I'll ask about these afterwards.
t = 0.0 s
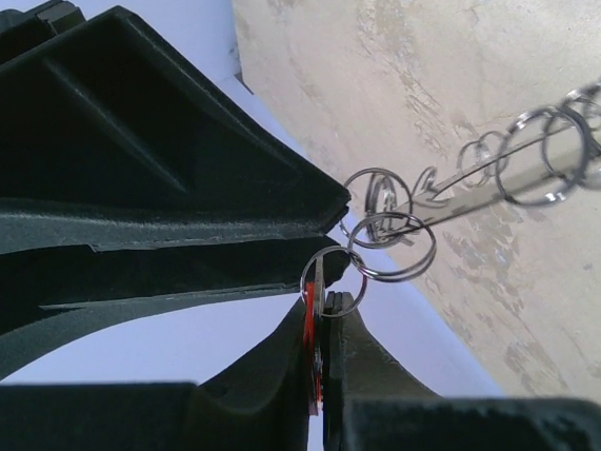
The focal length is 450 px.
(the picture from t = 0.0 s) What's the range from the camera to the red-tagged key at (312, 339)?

The red-tagged key at (312, 339) sits about 10.6 centimeters away.

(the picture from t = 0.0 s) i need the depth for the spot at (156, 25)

75.7 centimeters.

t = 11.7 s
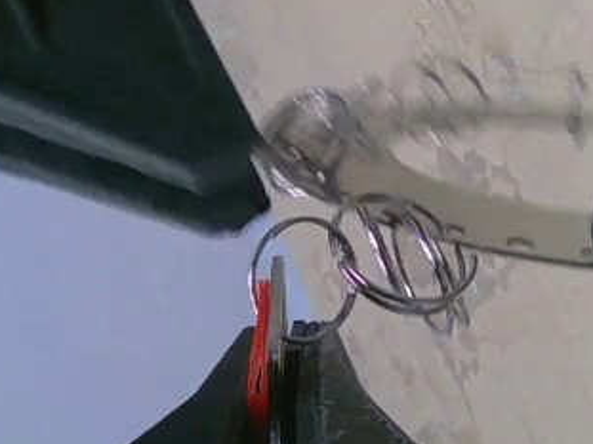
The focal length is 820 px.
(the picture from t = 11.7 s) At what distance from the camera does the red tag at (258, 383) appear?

The depth is 11.1 centimeters.

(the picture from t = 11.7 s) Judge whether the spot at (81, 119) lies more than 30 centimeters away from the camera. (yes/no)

no

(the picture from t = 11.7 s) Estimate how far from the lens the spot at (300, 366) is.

About 12.5 centimeters from the camera.

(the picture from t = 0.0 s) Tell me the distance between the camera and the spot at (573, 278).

The depth is 38.4 centimeters.

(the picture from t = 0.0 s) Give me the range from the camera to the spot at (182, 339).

Roughly 71.2 centimeters from the viewpoint.

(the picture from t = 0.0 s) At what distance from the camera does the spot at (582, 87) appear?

About 28.3 centimeters from the camera.

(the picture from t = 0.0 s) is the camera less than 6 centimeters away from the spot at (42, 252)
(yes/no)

no

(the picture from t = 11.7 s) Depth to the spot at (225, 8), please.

Estimated at 72.4 centimeters.

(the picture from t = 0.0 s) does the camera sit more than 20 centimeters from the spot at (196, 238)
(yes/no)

no

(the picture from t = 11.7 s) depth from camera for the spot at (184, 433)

9.4 centimeters.

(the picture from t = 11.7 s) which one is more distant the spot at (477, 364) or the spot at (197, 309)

The spot at (197, 309) sits farther back.

